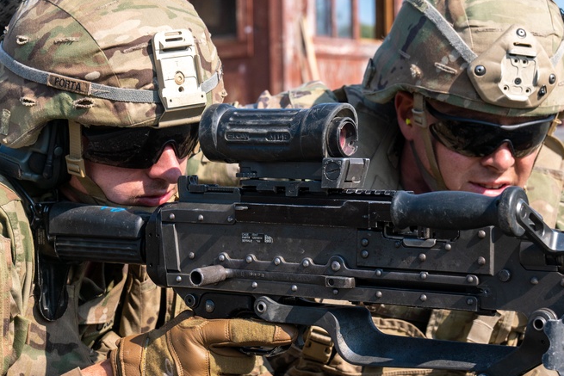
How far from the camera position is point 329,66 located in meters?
15.0

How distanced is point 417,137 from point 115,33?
1.40m

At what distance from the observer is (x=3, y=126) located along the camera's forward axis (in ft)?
10.8

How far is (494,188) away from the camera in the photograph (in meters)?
3.71

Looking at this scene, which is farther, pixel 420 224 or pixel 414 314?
pixel 414 314

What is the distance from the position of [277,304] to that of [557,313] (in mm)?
815

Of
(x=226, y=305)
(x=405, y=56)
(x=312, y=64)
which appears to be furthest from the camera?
(x=312, y=64)

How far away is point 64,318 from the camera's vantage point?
3.31 metres

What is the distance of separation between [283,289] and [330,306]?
0.15 meters

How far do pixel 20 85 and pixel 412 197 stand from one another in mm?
1621

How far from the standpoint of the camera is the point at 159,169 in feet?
10.9

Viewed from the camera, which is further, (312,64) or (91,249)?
(312,64)

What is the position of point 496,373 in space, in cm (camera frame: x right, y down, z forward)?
(58, 50, 250)

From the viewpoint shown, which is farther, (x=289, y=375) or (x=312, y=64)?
(x=312, y=64)

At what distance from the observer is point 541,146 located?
395 cm

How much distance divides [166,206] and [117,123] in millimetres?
490

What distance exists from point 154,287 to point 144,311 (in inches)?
4.0

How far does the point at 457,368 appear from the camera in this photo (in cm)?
251

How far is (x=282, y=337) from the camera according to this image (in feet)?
9.00

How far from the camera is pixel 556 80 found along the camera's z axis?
3.73 m

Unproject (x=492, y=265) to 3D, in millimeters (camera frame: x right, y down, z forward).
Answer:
(545, 201, 2387)

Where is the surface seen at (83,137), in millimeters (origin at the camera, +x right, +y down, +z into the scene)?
(-722, -185, 3332)

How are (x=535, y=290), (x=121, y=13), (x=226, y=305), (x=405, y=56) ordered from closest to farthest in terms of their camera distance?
(x=535, y=290) → (x=226, y=305) → (x=121, y=13) → (x=405, y=56)
